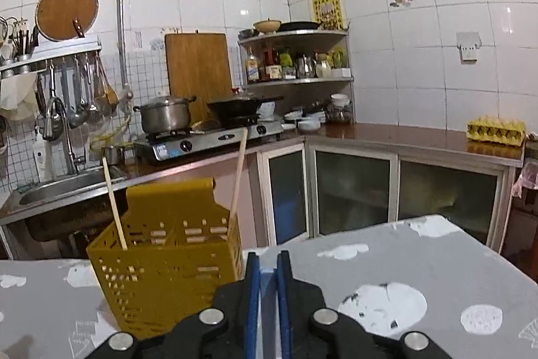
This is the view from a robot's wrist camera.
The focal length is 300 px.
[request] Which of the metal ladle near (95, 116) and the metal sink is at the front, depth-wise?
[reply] The metal sink
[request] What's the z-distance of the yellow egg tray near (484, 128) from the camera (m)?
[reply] Approximately 1.071 m
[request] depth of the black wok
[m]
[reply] Approximately 1.486 m
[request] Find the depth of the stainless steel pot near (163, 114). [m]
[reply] Approximately 1.268 m
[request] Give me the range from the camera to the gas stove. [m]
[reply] Approximately 1.199 m
